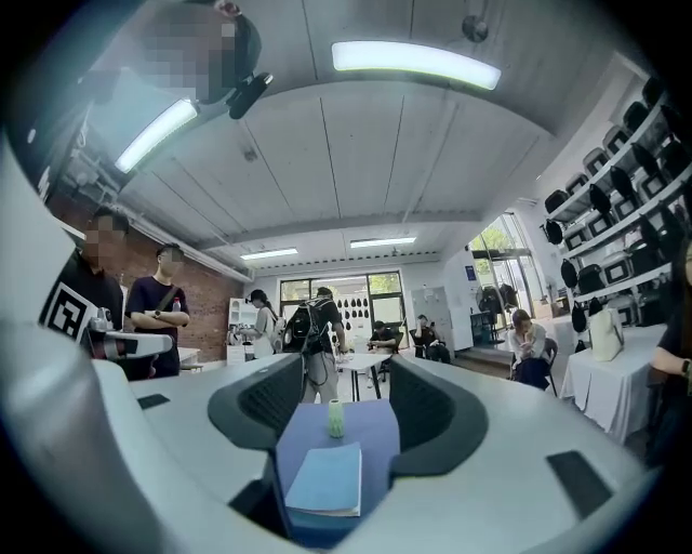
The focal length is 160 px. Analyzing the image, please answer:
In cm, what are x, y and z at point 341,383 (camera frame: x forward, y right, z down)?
(303.0, -3.8, 227.1)

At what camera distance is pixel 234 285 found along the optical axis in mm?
4359

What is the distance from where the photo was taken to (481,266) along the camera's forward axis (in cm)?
430.8

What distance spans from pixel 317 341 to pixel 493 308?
16.718ft

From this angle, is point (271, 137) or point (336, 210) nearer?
point (271, 137)

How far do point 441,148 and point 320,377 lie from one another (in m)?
2.774

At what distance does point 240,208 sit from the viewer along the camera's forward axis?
2.289 meters

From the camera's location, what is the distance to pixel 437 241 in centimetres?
380.7

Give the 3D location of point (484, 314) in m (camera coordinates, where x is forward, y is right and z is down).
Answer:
(3.671, 3.978, 1.121)

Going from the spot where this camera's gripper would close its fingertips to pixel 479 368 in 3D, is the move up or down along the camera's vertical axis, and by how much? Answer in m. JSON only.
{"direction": "down", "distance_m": 1.694}

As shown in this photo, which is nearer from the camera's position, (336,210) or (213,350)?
(336,210)

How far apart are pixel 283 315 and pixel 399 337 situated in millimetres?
3360

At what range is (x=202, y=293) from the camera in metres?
3.156

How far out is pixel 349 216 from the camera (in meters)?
2.772

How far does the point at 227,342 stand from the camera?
10.811 ft

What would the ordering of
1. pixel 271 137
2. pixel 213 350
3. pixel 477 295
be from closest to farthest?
pixel 271 137 → pixel 213 350 → pixel 477 295

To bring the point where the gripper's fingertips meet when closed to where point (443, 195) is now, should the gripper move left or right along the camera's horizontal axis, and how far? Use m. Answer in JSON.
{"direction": "right", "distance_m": 1.632}

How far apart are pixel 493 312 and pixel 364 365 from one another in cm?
452.3

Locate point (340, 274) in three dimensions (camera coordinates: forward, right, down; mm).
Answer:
(4888, -89, -2)

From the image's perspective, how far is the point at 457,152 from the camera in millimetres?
1476

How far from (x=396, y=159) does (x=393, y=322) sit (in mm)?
3976

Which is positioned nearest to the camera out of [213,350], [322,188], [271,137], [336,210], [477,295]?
[271,137]

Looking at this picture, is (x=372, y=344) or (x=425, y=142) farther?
(x=372, y=344)

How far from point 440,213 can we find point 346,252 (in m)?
2.385

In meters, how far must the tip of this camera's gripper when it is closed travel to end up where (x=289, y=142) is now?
2.034

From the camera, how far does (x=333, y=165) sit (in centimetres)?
175.5

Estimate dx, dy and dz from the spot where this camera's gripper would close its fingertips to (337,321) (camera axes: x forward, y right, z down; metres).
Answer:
(1.496, -0.044, 0.425)
